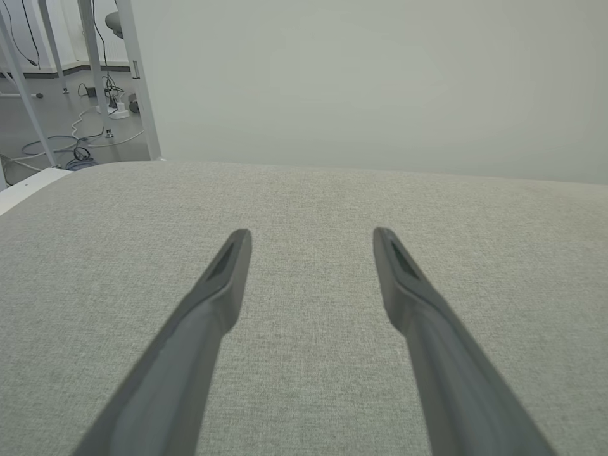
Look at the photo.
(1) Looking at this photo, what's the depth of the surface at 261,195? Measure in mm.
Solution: The camera is 376 millimeters from the surface at 261,195.
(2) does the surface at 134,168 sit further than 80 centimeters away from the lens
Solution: no
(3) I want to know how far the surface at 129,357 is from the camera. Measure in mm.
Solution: Somewhere near 204 millimeters.
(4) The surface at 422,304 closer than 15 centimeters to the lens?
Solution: yes
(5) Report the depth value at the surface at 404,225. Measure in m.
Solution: Somewhere near 0.333 meters.
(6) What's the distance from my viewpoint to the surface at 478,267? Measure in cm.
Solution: Somewhere near 28.7 centimeters.
